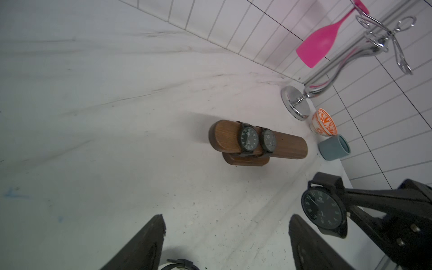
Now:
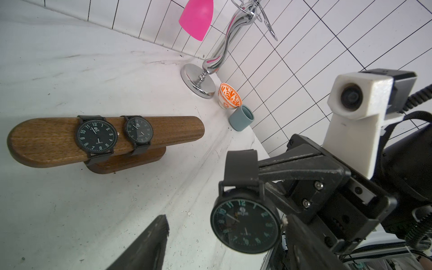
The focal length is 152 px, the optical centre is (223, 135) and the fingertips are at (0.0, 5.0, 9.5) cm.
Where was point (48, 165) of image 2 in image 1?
[222, 150]
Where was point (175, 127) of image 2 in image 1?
[288, 144]
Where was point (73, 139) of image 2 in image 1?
[237, 137]
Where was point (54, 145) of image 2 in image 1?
[228, 139]
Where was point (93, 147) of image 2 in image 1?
[246, 145]
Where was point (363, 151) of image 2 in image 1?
out of view
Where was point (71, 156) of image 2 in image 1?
[234, 148]
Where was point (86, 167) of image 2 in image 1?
[222, 155]
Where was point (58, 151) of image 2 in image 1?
[230, 143]
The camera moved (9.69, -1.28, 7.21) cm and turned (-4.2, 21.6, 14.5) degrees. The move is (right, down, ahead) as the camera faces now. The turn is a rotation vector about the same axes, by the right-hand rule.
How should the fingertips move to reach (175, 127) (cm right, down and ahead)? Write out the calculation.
Same point in image 1: (288, 144)
Lens distortion: small
Corrected for the turn = (288, 144) rotated by (4.2, -21.6, -14.5) degrees = (227, 124)
Parallax in x = 227 - 175 = 52 px
Pixels from centre = 227 - 223 = 4 px
Depth = (focal length × move right - pixels from centre × move ahead) / parallax = (152 × 9.69 - 4 × 7.21) / 52 = (1472.88 - 28.84) / 52 = 1444.04 / 52 = 27.8 cm
Right of the camera = (x - centre x) × depth / focal length = (175 - 223) × 27.8 / 152 = -8.8 cm
Down from the camera = (y - centre y) × depth / focal length = (127 - 135) × 27.8 / 152 = -1.5 cm
From the fingertips = (right, down, depth) - fingertips = (-8.8, -1.5, 27.8) - (0.0, 5.0, 9.5) = (-8.8, -6.5, 18.3) cm
Between the fingers? no
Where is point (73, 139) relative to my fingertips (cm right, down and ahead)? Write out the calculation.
Same point in image 1: (237, 137)
Lens distortion: small
Corrected for the turn = (237, 137) rotated by (4.2, -21.6, -14.5) degrees = (178, 129)
Parallax in x = 178 - 73 = 105 px
Pixels from centre = 178 - 223 = -45 px
Depth = (focal length × move right - pixels from centre × move ahead) / parallax = (152 × 9.69 - (-45) × 7.21) / 105 = (1472.88 - (-324.45)) / 105 = 1797.33 / 105 = 17.1 cm
Right of the camera = (x - centre x) × depth / focal length = (73 - 223) × 17.1 / 152 = -16.9 cm
Down from the camera = (y - centre y) × depth / focal length = (139 - 135) × 17.1 / 152 = 0.5 cm
From the fingertips = (right, down, depth) - fingertips = (-16.9, 0.5, 17.1) - (0.0, 5.0, 9.5) = (-16.9, -4.5, 7.6) cm
Between the fingers? no
